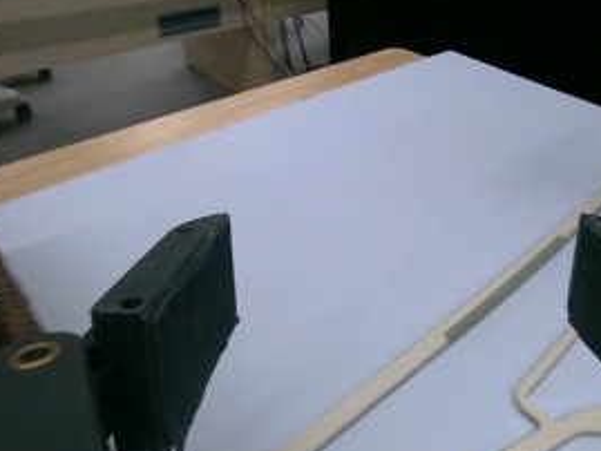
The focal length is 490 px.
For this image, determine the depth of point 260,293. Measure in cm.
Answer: Point 260,293 appears at a camera distance of 33.0 cm.
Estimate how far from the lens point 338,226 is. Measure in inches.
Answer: Seen from the camera, point 338,226 lies at a depth of 15.1 in.
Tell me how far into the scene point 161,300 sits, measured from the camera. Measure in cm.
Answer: The camera is separated from point 161,300 by 7.1 cm.
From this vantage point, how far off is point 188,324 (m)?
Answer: In camera coordinates, point 188,324 has a depth of 0.079 m.
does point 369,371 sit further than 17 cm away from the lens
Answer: yes
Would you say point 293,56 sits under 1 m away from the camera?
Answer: no
